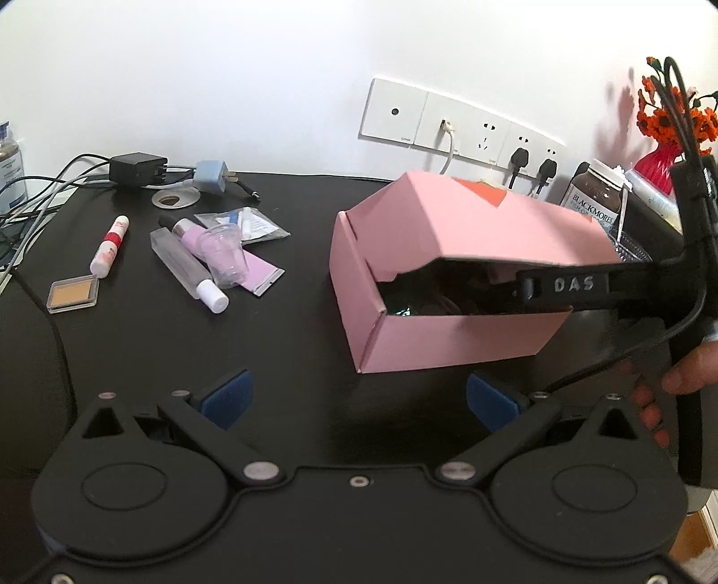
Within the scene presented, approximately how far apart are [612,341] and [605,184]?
0.25m

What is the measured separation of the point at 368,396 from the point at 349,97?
1.289ft

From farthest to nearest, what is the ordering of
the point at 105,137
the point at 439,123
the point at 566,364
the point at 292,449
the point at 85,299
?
the point at 439,123 > the point at 105,137 > the point at 566,364 > the point at 85,299 > the point at 292,449

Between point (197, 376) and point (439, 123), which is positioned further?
point (439, 123)

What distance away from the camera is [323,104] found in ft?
1.34

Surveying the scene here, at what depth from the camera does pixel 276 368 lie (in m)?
0.21

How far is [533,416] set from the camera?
7.6 cm

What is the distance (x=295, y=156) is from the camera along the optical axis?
0.45m

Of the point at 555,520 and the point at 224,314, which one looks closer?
the point at 555,520

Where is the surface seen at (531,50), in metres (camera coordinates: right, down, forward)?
(0.292, -0.408, 0.402)

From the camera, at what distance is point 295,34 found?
334 mm

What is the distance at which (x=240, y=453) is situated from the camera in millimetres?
64

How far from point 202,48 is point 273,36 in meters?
0.09

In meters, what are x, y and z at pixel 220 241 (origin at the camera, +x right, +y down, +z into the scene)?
(-0.115, -0.042, 0.261)

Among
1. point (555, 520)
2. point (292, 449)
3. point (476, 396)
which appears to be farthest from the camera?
point (292, 449)

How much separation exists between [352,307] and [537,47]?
1.821ft

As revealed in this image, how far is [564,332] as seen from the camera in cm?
31.5

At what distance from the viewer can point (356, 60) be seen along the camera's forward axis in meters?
0.38

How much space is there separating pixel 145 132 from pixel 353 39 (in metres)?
0.31

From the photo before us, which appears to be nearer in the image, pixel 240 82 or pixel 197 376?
pixel 197 376

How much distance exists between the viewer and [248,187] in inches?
14.14

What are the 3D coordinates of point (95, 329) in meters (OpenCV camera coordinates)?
(-0.186, 0.027, 0.182)

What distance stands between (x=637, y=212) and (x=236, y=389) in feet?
2.05
